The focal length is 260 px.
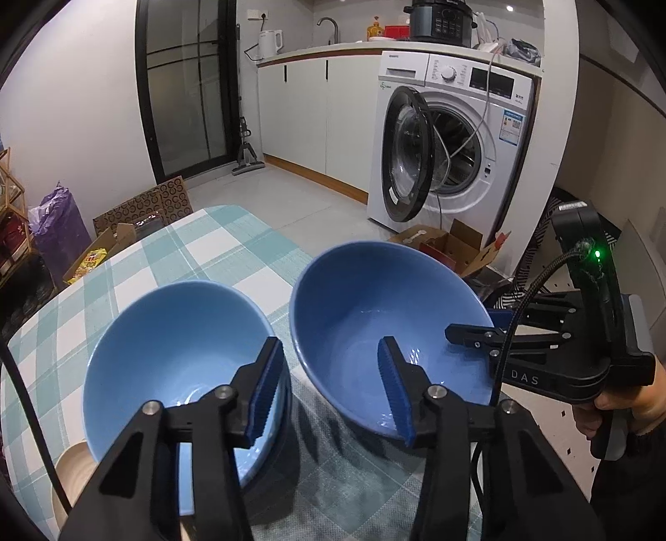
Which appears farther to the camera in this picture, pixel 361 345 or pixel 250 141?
pixel 250 141

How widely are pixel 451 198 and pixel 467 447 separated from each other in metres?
1.006

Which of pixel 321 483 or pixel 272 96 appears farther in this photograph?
pixel 272 96

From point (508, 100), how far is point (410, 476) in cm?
95.1

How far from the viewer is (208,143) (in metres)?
1.587

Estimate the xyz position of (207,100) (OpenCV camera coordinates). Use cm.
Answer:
(-89.1, -126.9, 136.3)

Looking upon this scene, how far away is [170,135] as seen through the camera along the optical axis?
132.8 centimetres

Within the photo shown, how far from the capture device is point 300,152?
158.1 centimetres

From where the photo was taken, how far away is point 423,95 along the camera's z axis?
727mm

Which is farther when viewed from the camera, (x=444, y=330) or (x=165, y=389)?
(x=444, y=330)

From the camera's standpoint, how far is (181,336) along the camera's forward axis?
189mm

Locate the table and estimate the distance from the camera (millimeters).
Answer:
(200, 250), 380 millimeters

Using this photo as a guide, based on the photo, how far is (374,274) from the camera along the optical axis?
248 mm

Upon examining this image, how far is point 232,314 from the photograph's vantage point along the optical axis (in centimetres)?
17.5

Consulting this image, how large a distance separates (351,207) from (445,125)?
0.715 m

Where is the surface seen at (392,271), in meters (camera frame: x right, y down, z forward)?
(0.060, -0.005, 0.246)

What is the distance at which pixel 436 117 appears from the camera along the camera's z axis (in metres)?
0.763

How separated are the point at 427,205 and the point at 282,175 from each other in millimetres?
1157
